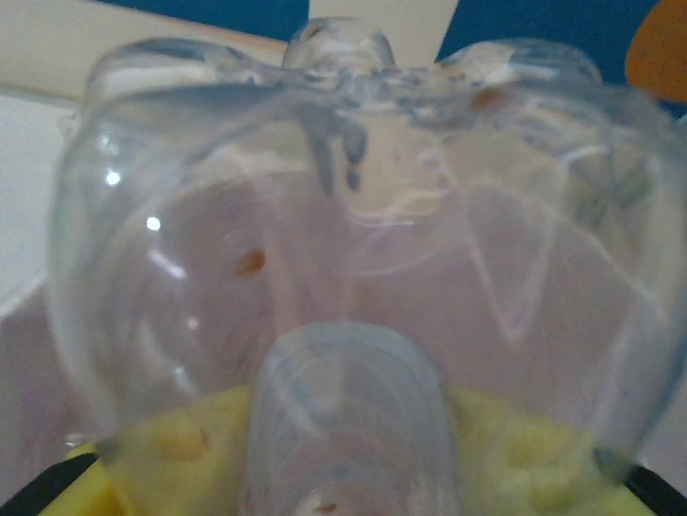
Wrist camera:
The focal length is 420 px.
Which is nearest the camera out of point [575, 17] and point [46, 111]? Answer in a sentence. Of point [575, 17] and point [46, 111], the shallower in depth is point [575, 17].
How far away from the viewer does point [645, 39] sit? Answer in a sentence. The range from the camera to point [645, 39] is 13.7 in.
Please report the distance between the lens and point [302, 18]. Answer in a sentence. From where the picture was taken, point [302, 18] is about 15.0 in away.
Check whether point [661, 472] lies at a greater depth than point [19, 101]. no
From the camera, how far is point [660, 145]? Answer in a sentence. Point [660, 145] is at a depth of 16.5 in.
